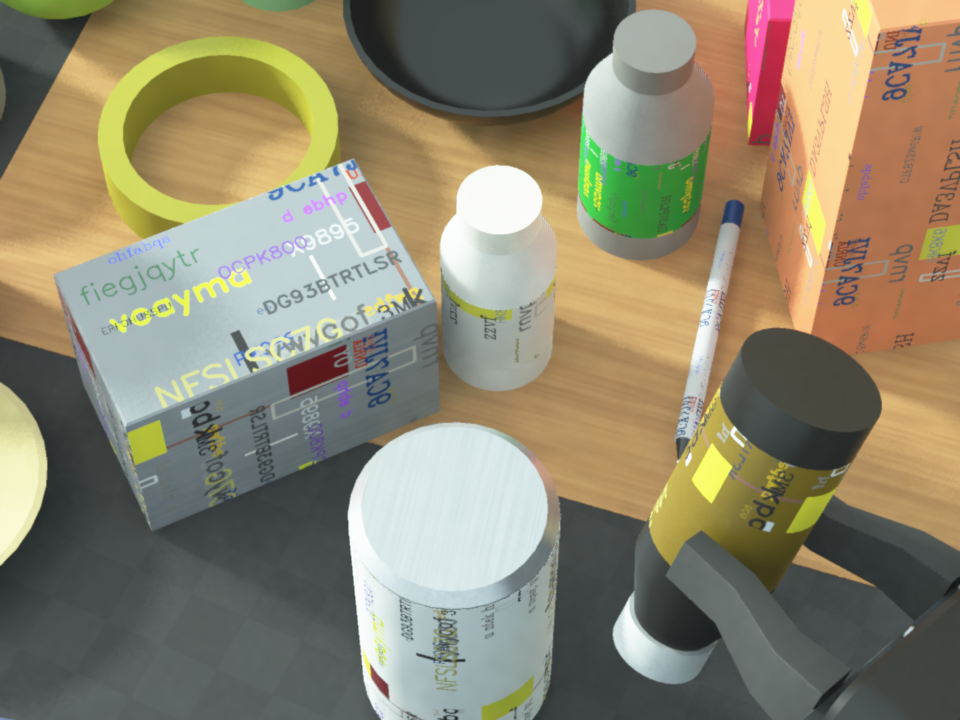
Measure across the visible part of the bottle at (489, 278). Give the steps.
Real size ≈ 4.1 cm
Edge pixels: (441, 278), (555, 278)
Size in the image = 555 − 441 = 114 px
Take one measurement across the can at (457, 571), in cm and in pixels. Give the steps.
Real size ≈ 6.4 cm
Edge pixels: (353, 571), (556, 571)
Size in the image = 556 − 353 = 203 px
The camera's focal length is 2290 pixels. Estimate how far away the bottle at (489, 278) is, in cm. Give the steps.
Depth = focal length × real size ÷ size in the image = 2290 × 4.1 ÷ 114 = 82.4 cm
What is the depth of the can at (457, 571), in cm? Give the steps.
Depth = focal length × real size ÷ size in the image = 2290 × 6.4 ÷ 203 = 72.2 cm
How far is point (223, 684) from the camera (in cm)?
81.0
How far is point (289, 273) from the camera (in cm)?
81.1
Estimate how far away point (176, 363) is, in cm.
79.0
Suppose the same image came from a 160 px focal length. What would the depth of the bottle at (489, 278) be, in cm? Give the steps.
Depth = focal length × real size ÷ size in the image = 160 × 4.1 ÷ 114 = 5.8 cm
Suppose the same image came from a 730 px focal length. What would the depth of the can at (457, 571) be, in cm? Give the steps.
Depth = focal length × real size ÷ size in the image = 730 × 6.4 ÷ 203 = 23.0 cm
